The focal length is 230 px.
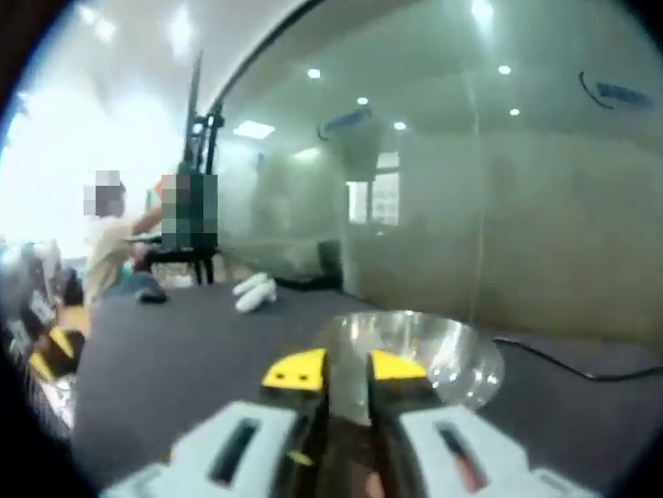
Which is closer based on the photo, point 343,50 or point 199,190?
point 343,50

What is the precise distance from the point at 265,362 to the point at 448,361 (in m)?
0.26

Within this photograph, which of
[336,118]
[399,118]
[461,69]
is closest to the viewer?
[461,69]

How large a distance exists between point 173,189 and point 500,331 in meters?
1.03

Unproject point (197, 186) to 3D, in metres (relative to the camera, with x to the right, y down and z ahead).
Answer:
(-0.540, -0.246, 0.788)

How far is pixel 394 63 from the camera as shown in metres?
0.49

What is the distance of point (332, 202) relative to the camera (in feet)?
2.42

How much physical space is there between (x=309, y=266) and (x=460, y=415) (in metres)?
0.81

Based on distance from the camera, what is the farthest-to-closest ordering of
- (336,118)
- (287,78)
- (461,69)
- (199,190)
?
(287,78), (199,190), (336,118), (461,69)

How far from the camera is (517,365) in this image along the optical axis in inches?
9.38

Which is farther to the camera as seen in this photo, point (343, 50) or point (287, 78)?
point (287, 78)

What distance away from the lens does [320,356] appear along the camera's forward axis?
0.10 meters

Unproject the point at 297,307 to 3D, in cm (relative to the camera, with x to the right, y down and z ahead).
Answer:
(-8.7, 14.7, 56.8)

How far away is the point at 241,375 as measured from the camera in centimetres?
27.8

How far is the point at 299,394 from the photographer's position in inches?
2.78

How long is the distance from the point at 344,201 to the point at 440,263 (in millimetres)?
344

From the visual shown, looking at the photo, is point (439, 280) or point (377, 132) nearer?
point (439, 280)

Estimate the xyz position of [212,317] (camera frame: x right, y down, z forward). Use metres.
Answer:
(-0.276, 0.156, 0.467)

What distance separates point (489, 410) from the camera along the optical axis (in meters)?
0.17

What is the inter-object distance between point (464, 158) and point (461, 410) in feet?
1.65

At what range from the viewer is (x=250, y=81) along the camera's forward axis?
1.29m

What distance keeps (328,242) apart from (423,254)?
1.126 feet

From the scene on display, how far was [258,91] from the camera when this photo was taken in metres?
1.15
